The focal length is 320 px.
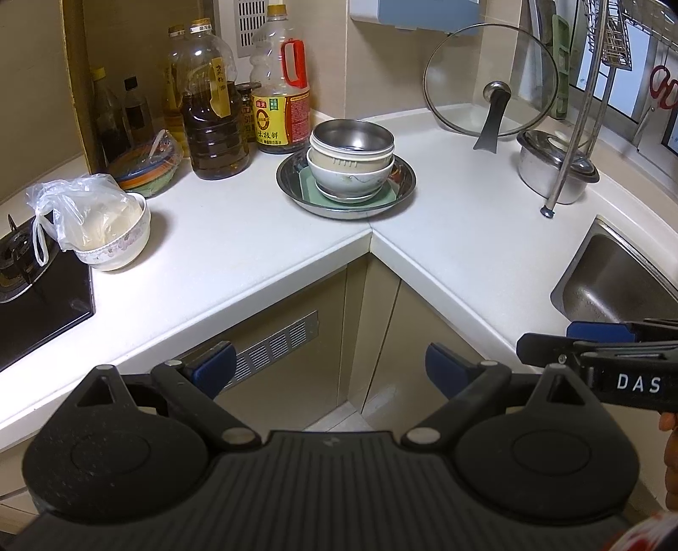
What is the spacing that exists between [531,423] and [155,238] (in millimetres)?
496

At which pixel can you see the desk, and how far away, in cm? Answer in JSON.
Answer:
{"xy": [445, 221], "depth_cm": 46.0}

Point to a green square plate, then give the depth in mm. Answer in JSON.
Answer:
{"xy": [307, 190], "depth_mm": 476}

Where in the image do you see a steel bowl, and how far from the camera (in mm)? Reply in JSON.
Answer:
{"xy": [351, 135], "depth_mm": 442}

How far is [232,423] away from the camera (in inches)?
2.51

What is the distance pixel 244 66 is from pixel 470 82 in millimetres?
589

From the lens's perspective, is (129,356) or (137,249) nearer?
(129,356)

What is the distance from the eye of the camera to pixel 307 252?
1.344ft

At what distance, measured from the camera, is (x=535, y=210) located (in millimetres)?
495

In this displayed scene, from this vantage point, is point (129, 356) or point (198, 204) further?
point (198, 204)

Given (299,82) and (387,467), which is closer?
(387,467)

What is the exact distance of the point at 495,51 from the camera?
24.37 inches

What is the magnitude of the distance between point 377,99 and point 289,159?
9.17 inches

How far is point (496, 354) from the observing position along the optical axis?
1.088 ft

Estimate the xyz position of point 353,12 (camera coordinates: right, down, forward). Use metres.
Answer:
(0.033, -0.418, 0.395)

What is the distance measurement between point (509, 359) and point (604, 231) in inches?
18.00

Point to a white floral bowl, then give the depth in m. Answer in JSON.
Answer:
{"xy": [349, 180], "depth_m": 0.404}

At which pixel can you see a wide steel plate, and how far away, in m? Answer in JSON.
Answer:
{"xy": [406, 176], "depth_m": 0.480}

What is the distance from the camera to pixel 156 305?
0.35m

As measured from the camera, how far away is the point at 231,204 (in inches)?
19.00

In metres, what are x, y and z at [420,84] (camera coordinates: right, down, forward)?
(0.195, -0.411, 0.607)

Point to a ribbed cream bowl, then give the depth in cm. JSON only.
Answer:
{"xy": [351, 159], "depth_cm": 38.3}

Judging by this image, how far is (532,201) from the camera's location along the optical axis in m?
0.52
